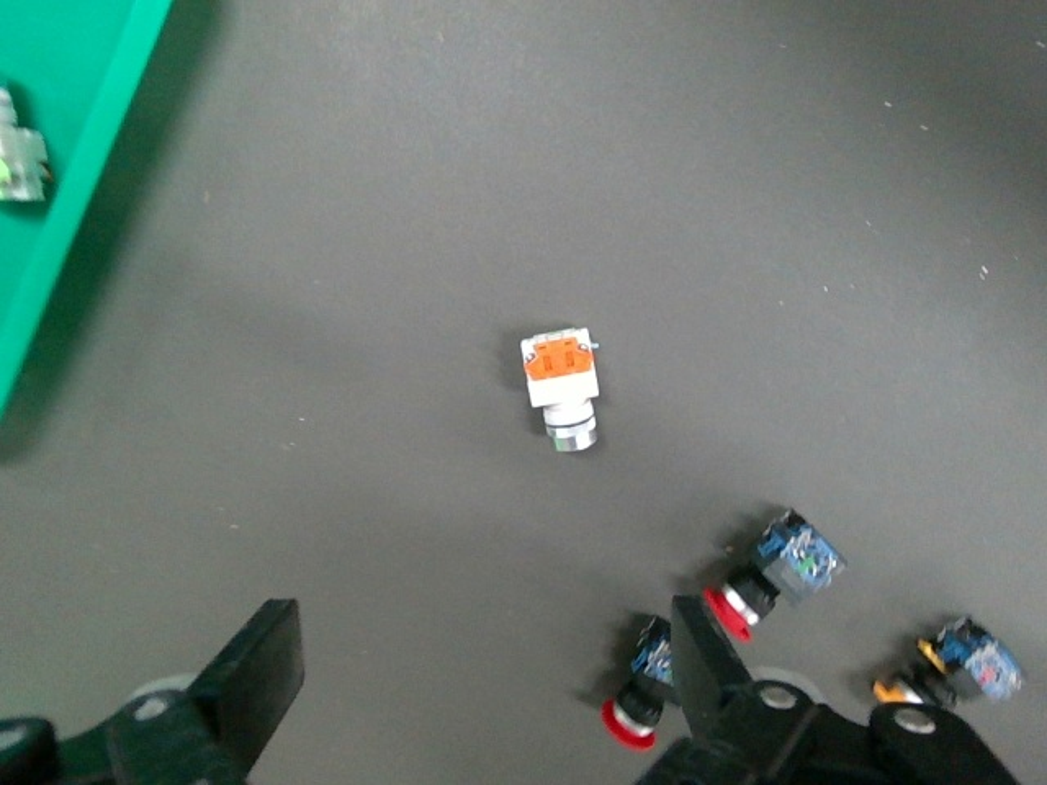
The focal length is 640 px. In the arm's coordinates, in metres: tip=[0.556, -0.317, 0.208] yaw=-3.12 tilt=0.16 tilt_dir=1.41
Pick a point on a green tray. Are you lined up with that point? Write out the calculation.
Green tray: pixel (74, 56)
Where the gripper would land: (520, 418)
Error right in the picture ≈ -0.225 m
Error up in the picture ≈ 0.198 m
Picture right, in the arm's axes = (cos(yaw), sin(yaw)) = (cos(-3.12), sin(-3.12)) = (-1.000, -0.022)
Picture up, in the arm's axes = (-sin(yaw), cos(yaw)) = (0.022, -1.000)
Move = error right × picture right + error up × picture up = -0.225 × (-1.000, -0.022) + 0.198 × (0.022, -1.000) = (0.229, -0.193) m
Target = tip + move = (0.556, -0.317) + (0.229, -0.193) = (0.785, -0.510) m
Length of the move = √(0.229² + (-0.193)²) = 0.299 m
Lined up (within 0.02 m)? 0.299 ≥ 0.02, so no
